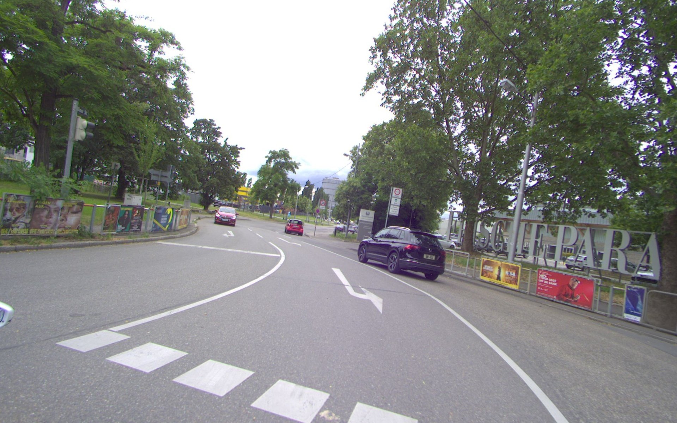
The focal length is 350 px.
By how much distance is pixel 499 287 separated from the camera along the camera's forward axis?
1354 cm

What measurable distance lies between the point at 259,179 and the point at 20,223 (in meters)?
58.3

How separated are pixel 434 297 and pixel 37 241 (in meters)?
9.59

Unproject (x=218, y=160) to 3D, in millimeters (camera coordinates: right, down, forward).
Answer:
(-17352, -8318, 49803)

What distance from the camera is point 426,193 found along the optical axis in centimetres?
2563

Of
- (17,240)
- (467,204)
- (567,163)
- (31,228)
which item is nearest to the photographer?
(17,240)

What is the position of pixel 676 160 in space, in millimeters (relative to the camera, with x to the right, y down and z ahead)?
(9245, -1600, 9556)

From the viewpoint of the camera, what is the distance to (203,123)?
156 ft

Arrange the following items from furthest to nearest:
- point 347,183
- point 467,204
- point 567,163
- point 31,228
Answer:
point 347,183 > point 467,204 > point 567,163 > point 31,228

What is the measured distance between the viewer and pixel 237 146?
45.7 metres

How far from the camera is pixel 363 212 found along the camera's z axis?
35.3 metres

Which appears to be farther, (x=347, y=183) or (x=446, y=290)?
(x=347, y=183)

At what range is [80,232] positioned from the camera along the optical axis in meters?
9.32

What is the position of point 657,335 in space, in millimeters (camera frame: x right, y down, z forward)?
(7836, 2713, 8591)

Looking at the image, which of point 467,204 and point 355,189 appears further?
point 355,189

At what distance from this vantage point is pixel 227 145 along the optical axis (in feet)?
152

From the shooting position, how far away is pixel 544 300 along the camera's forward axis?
11643mm

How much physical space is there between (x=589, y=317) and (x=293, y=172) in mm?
58420

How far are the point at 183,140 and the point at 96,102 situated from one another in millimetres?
25577

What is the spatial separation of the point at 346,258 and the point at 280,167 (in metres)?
50.9

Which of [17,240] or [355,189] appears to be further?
[355,189]

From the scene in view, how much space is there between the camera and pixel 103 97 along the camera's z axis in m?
13.3

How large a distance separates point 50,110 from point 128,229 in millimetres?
6045
